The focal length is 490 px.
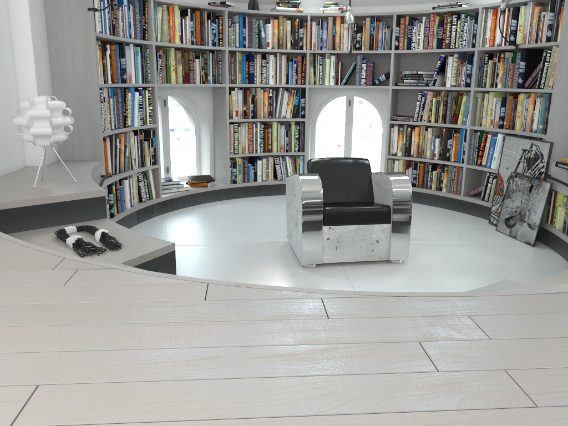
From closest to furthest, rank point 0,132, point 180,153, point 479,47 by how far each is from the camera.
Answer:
point 0,132 → point 479,47 → point 180,153

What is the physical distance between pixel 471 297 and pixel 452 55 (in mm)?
4265

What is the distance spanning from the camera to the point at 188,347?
3.89 feet

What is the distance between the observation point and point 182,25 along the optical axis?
4882 mm

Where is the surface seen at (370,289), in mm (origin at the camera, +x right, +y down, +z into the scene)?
(567, 599, 3214)

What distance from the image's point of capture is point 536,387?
105 cm

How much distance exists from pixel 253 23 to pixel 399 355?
4.77 meters

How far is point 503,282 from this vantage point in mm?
2926

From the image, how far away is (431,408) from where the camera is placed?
3.20 feet

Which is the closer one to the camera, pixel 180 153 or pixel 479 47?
pixel 479 47

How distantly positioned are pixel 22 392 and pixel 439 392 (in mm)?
858

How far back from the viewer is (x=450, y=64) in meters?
5.09

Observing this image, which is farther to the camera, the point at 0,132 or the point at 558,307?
the point at 0,132

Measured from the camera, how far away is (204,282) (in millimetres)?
1564

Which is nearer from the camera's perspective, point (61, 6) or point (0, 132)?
point (0, 132)

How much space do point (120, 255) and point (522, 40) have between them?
156 inches

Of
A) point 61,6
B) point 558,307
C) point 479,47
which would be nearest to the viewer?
point 558,307

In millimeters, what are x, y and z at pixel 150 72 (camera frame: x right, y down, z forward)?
(-1255, -1184, 4627)

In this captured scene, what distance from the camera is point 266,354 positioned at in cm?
116

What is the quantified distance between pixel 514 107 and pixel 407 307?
3803mm

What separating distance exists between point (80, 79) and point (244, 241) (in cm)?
180

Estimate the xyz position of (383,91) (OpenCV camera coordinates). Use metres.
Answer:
(1.17, -1.26, 5.81)

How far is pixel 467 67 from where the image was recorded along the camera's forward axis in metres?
4.96
